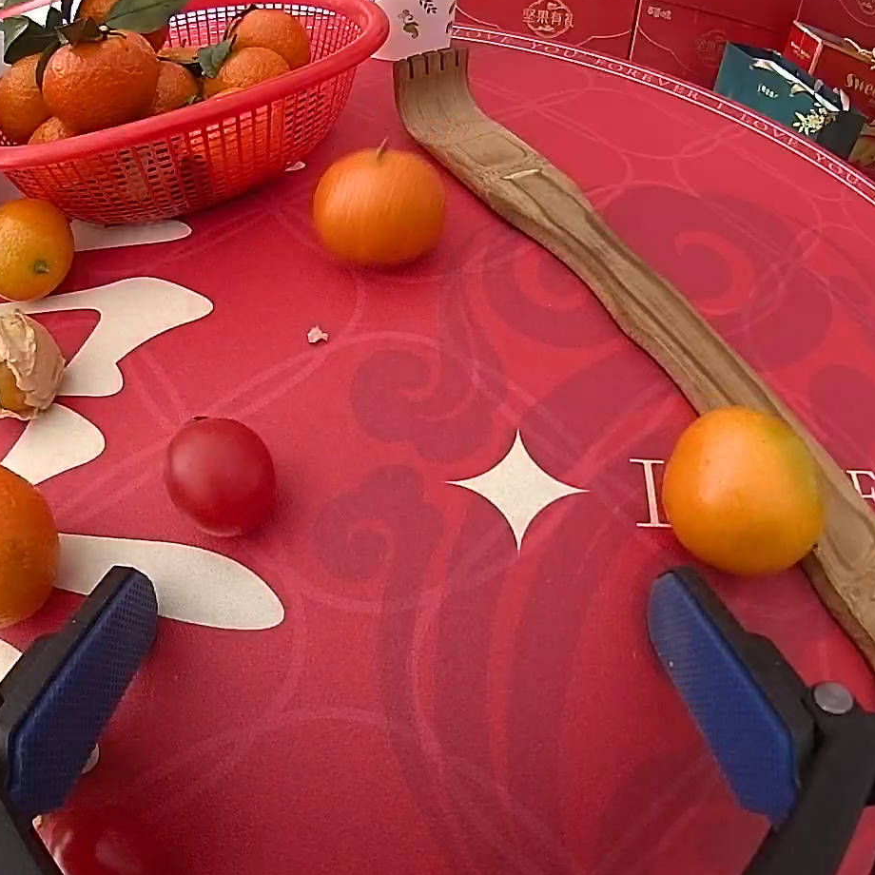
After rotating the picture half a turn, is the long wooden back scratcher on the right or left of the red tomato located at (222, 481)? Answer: Left.
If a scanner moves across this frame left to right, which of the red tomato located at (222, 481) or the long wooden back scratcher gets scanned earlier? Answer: The red tomato.
